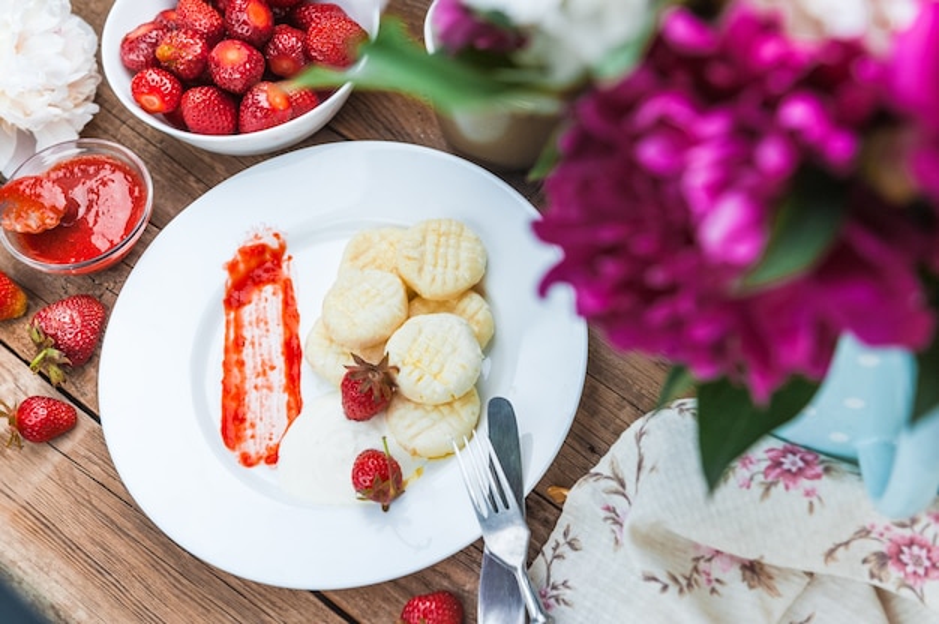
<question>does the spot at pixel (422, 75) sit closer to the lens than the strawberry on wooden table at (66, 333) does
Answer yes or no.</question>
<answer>yes</answer>
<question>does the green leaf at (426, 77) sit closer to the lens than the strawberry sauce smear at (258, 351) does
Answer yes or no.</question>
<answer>yes</answer>
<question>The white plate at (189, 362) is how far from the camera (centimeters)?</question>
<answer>I'd say 90.0 centimeters.</answer>
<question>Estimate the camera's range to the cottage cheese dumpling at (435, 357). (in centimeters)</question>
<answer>It's about 84.3 centimeters away.</answer>
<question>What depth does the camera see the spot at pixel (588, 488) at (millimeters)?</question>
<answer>About 832 millimeters.</answer>
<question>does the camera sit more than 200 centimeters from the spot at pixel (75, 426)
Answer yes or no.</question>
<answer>no</answer>
